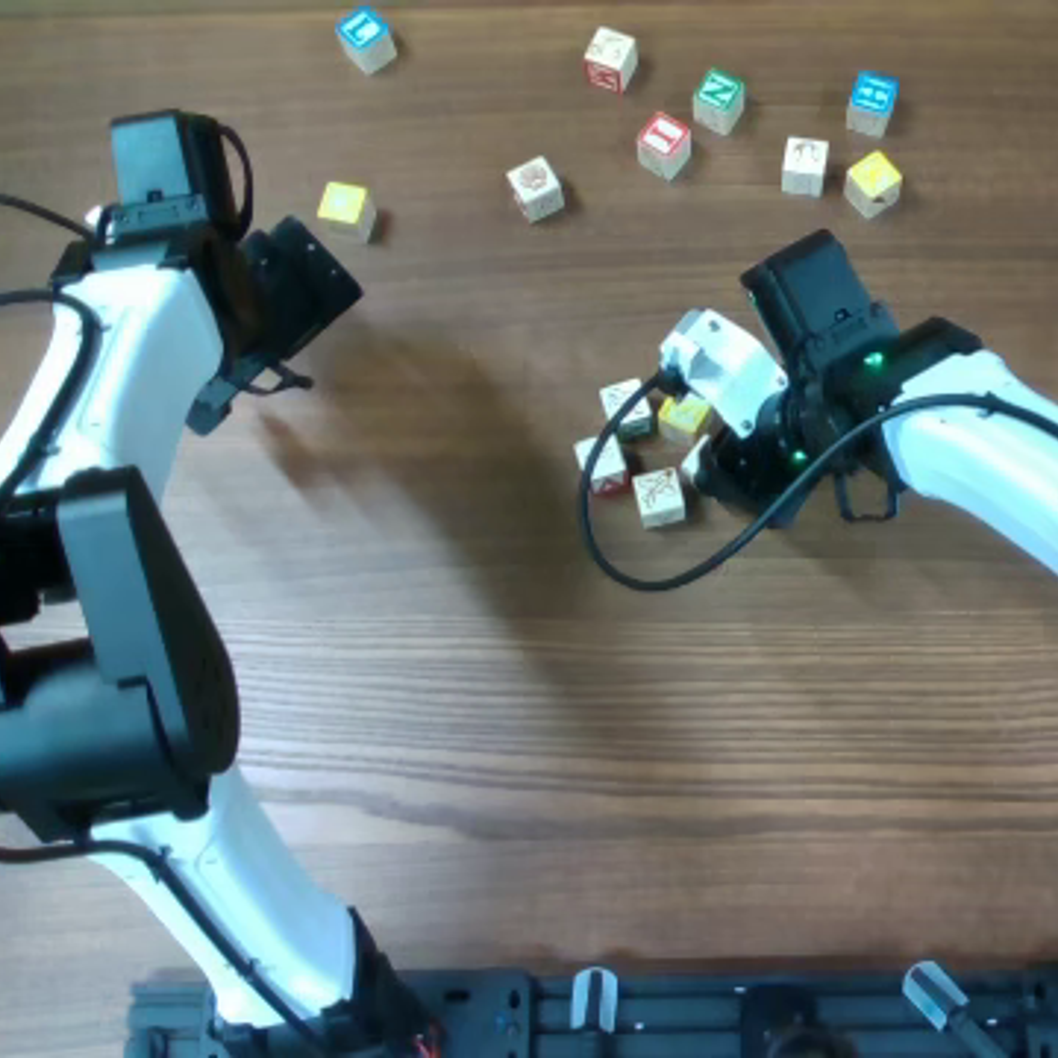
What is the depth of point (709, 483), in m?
0.897
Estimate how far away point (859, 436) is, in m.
0.673
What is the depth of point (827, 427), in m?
0.682
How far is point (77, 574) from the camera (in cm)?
48.4
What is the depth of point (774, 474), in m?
0.824
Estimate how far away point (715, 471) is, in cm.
81.4
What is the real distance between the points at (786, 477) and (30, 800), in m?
0.456
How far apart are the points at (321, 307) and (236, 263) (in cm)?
14.7
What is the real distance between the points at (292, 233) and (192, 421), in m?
0.137
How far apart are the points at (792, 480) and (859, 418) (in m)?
0.153
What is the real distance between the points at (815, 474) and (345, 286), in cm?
32.7
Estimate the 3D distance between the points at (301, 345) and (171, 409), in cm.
25.7
